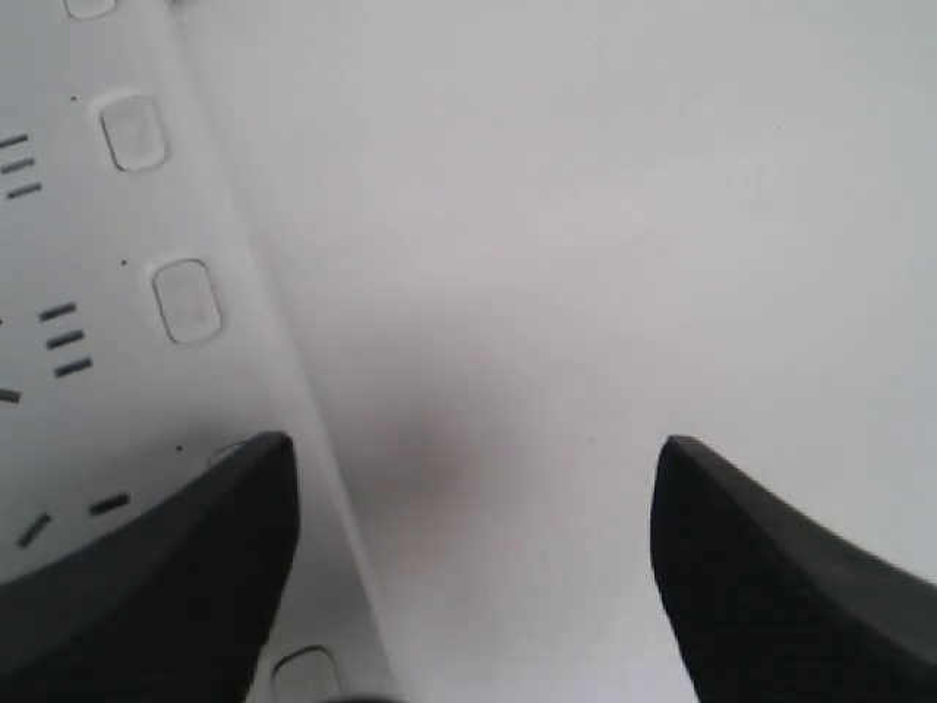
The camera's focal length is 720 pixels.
Depth-wise, along the approach, the switch at 128,120 lies in front of the fingers by 69 mm.
Relative to my fingers, the switch at 128,120 is on my left.
The up/down offset of the switch at 128,120 from the tool axis, in the gripper's frame, is 58 mm up.
